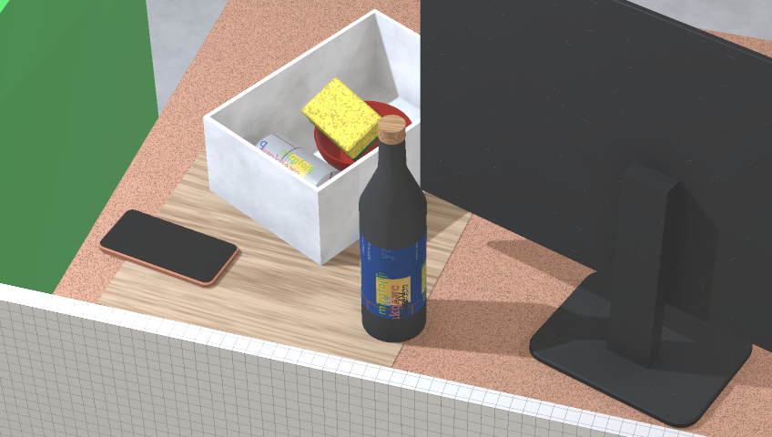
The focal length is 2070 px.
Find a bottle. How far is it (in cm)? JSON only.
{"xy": [392, 242], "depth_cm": 229.8}
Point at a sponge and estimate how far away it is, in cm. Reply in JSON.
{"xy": [343, 118], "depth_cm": 257.4}
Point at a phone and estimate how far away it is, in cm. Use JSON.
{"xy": [168, 248], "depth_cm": 251.7}
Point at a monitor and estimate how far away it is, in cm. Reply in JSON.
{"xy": [614, 181], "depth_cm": 225.5}
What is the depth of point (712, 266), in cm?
223.9
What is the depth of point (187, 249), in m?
2.51
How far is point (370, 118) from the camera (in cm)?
256.1
